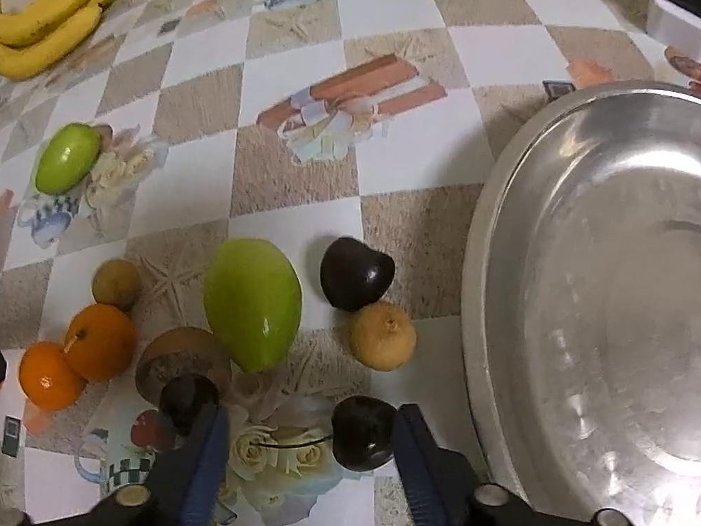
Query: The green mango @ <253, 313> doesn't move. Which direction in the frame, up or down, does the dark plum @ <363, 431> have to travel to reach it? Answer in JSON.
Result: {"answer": "up"}
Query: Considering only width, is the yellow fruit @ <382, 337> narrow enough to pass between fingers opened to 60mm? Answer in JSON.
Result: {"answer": true}
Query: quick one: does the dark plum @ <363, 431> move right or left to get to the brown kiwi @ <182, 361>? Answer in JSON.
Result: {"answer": "left"}
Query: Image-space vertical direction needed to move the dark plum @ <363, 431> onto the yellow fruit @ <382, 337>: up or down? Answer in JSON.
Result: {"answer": "up"}
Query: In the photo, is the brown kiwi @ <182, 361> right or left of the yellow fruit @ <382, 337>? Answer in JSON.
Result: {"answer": "left"}
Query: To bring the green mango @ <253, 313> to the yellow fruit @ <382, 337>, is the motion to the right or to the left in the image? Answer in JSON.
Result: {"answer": "right"}
